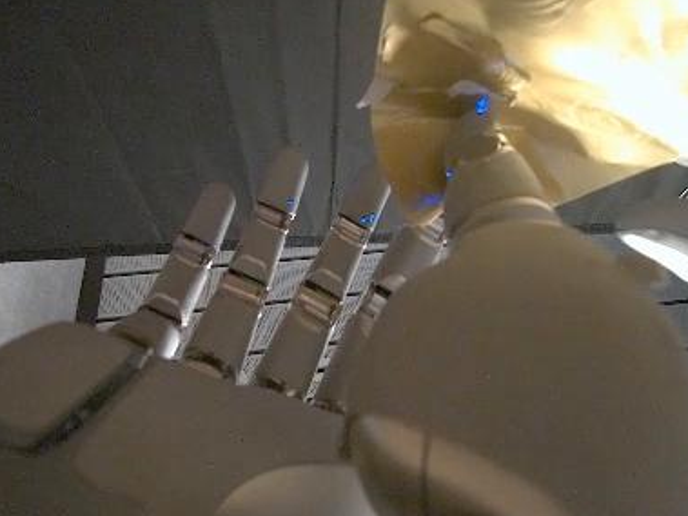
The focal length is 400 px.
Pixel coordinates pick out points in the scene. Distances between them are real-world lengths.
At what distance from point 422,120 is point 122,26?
0.58 metres

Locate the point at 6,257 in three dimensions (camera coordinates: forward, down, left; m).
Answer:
(0.815, -0.002, 0.735)

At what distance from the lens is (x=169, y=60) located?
0.58 m

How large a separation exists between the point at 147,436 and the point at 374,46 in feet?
2.11

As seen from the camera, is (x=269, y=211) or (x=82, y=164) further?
(x=82, y=164)

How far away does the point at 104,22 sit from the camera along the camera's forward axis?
52.8 centimetres

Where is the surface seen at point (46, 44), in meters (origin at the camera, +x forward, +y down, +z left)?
(0.532, -0.266, 0.405)

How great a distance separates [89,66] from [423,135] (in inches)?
24.65

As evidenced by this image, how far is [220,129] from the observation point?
671mm

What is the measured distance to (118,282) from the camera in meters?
1.57

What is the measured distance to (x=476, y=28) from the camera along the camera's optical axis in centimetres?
10.7

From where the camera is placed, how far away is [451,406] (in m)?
0.05

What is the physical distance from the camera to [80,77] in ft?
1.88

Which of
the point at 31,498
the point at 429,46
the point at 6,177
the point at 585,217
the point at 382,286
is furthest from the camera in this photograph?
the point at 585,217

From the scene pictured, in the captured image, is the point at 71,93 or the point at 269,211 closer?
the point at 269,211

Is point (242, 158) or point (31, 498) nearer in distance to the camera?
point (31, 498)

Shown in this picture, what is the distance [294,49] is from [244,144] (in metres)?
0.17

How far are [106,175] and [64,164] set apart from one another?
6.6 centimetres

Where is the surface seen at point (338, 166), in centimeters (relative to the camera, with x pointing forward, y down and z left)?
(76.8, -15.6, 1.4)

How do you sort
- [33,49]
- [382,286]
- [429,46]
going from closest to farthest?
[429,46], [382,286], [33,49]

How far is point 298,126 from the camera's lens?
69.0 cm

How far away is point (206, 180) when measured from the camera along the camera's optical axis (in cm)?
74.6

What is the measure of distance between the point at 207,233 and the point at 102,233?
81.2 centimetres
